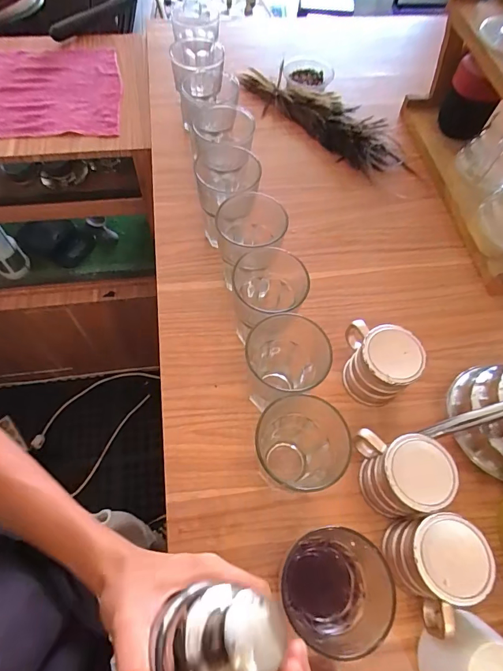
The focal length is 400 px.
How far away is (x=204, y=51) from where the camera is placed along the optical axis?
28.66 inches

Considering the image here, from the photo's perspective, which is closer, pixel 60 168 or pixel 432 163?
pixel 432 163

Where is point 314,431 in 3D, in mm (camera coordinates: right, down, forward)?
(75, 114, 486)

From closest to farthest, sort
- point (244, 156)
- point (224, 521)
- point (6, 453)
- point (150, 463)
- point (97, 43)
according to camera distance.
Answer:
point (6, 453), point (224, 521), point (244, 156), point (97, 43), point (150, 463)

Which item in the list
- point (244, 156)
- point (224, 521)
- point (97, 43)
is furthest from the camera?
point (97, 43)

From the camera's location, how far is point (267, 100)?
2.561 ft

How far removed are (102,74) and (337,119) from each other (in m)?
0.555

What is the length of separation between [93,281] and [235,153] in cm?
72.2

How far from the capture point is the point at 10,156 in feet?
2.440

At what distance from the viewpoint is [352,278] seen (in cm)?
62.1

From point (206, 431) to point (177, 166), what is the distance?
0.473 metres

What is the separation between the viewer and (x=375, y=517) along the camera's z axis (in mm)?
462

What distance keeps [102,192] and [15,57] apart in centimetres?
35.9

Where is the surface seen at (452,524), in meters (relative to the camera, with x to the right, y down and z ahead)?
(0.190, 0.178, 0.388)

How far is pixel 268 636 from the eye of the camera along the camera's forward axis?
256 millimetres

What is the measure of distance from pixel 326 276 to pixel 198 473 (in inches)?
13.36

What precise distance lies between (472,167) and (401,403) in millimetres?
446

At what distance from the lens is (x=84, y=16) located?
3.251ft

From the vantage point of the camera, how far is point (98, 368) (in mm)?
1536

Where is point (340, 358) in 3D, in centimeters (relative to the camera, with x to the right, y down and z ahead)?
(12.2, 3.1, 55.6)

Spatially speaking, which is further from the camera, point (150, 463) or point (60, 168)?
point (150, 463)

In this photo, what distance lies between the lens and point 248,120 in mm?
620

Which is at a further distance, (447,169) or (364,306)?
(447,169)
